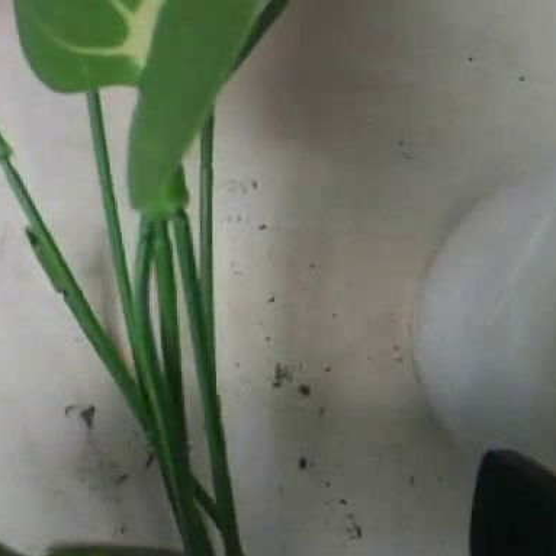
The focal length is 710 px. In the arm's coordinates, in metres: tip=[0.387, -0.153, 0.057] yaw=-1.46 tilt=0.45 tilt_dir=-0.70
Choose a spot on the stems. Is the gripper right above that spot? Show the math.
Stems: pixel (174, 365)
Spot straight below the gripper: (102, 429)
Offset right in the image ≈ 0.016 m
Offset up in the image ≈ 0.016 m
Image right, in the arm's axes = (cos(yaw), sin(yaw)) = (cos(-1.46), sin(-1.46)) = (0.111, -0.994)
Image up, in the arm's axes = (-sin(yaw), cos(yaw)) = (0.994, 0.111)
Move = offset right × image right + offset up × image up = 0.016 × (0.111, -0.994) + 0.016 × (0.994, 0.111) = (0.018, -0.014) m
Target = tip + move = (0.387, -0.153) + (0.018, -0.014) = (0.405, -0.167) m
Length of the move = √(0.018² + (-0.014)²) = 0.023 m
Lined up (within 0.02 m)? 0.023 ≥ 0.02, so no
